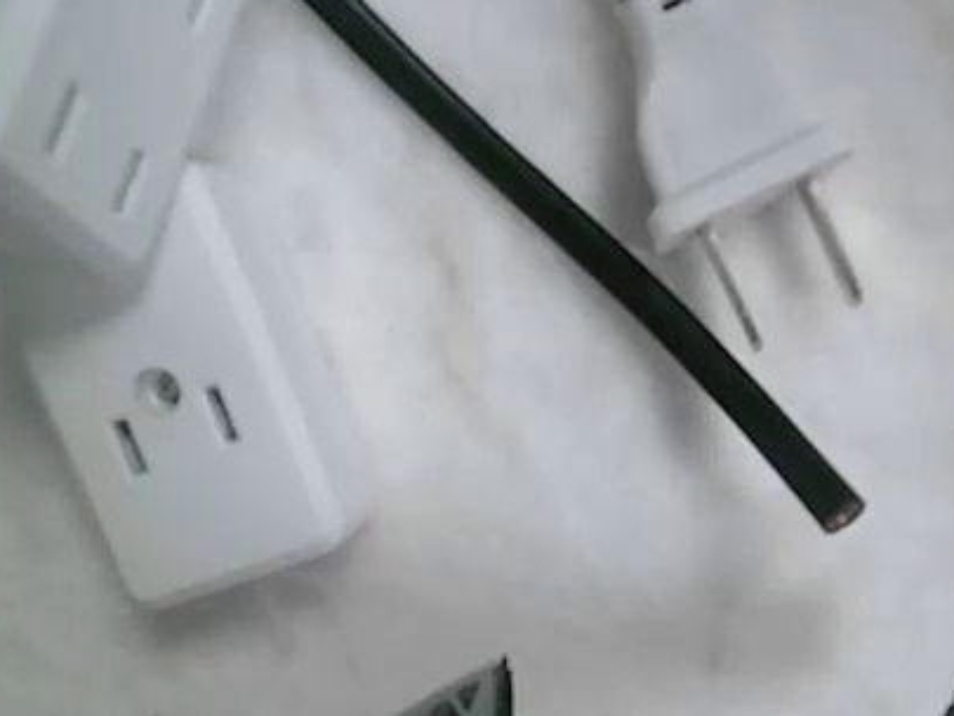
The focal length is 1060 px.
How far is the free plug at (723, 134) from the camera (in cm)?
13.1
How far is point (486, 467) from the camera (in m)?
0.14
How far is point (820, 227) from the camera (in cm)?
13.0
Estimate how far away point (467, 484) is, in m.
0.14
